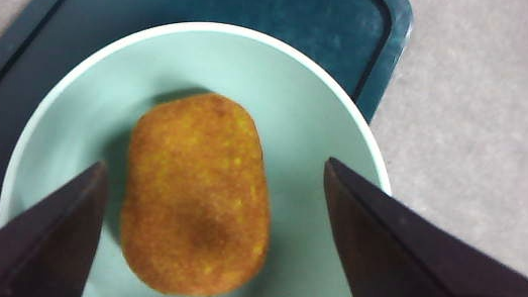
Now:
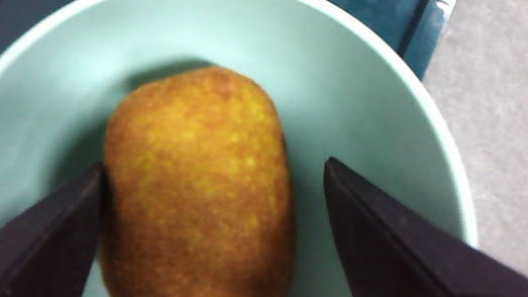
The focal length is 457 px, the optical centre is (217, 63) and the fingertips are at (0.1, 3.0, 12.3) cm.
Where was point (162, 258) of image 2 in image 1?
[172, 228]
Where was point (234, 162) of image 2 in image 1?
[226, 161]
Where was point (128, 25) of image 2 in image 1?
[147, 61]
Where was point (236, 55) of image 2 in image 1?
[228, 85]
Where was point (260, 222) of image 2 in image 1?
[244, 204]
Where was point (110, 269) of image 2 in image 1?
[131, 238]
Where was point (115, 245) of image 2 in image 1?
[137, 219]
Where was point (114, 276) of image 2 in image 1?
[135, 243]
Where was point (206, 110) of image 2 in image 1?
[206, 123]
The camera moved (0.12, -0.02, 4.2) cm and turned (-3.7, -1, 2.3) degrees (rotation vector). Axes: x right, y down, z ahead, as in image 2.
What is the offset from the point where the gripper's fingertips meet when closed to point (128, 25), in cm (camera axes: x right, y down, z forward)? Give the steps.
Same point in image 1: (147, 61)
Lens distortion: small
With the camera's turn undone = (147, 61) rotated by (3.7, 1, -2.3) degrees = (154, 34)
Disparity in x = 154 - 128 = 26 px
Pixels from centre = 154 - 217 = -63 px
Depth = (focal length · move right - pixels from centre · move ahead) / disparity = (457 · 0.12 - (-63) · 4.2) / 26 = (54.84 - (-264.6)) / 26 = 319.44 / 26 = 12.3 cm
Right of the camera = (x - centre x) · depth / focal length = (128 - 217) · 12.3 / 457 = -2.4 cm
Down from the camera = (y - centre y) · depth / focal length = (25 - 63) · 12.3 / 457 = -1.0 cm
From the fingertips = (right, down, depth) - fingertips = (-2.4, -1.0, 12.3) - (0.1, 3.0, 12.3) = (-2.5, -4.0, 0.0) cm
Between the fingers? no
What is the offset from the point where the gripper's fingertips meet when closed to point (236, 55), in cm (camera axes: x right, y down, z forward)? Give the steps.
Same point in image 1: (228, 85)
Lens distortion: small
With the camera's turn undone = (228, 85) rotated by (3.7, 1, -2.3) degrees = (236, 55)
Disparity in x = 236 - 236 = 0 px, too small to triangulate
Estimated depth ≈ 14.6 cm
Right of the camera = (x - centre x) · depth / focal length = (236 - 217) · 14.6 / 457 = 0.6 cm
Down from the camera = (y - centre y) · depth / focal length = (55 - 63) · 14.6 / 457 = -0.3 cm
From the fingertips = (right, down, depth) - fingertips = (0.6, -0.3, 14.6) - (0.1, 3.0, 12.3) = (0.5, -3.3, 2.3) cm
Between the fingers? no
